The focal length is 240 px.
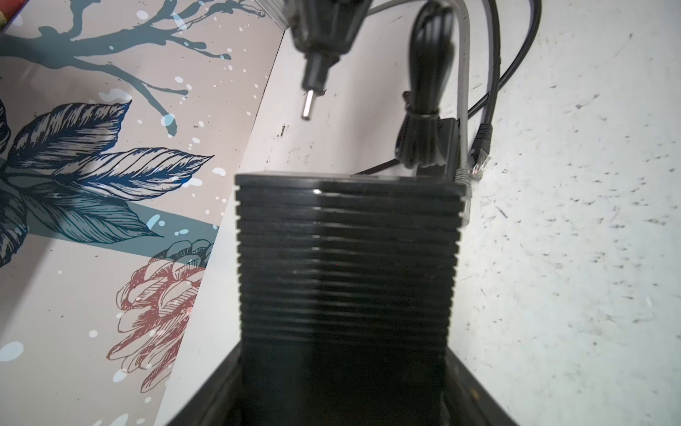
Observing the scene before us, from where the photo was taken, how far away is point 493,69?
0.700 feet

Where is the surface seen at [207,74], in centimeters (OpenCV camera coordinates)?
(-30.4, -29.6, 54.1)

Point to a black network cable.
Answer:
[483,135]

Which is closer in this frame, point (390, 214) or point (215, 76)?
point (390, 214)

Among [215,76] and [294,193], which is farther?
[215,76]

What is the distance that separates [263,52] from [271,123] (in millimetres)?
274

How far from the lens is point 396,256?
70 millimetres

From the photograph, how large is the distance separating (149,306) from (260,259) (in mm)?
530

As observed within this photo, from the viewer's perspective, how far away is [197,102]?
0.53 m

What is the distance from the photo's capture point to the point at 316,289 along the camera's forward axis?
7.3 cm

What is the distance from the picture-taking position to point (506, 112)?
20.3 cm

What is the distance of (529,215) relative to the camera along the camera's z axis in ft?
0.56

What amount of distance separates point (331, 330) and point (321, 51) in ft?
0.28

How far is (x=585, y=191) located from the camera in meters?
0.16

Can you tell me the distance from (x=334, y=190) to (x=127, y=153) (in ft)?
1.80

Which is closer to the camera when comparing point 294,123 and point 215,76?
point 294,123

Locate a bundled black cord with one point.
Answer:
(424,140)

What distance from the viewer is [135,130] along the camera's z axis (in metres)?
0.45

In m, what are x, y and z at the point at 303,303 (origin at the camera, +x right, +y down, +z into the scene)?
(-0.011, 0.026, 0.074)
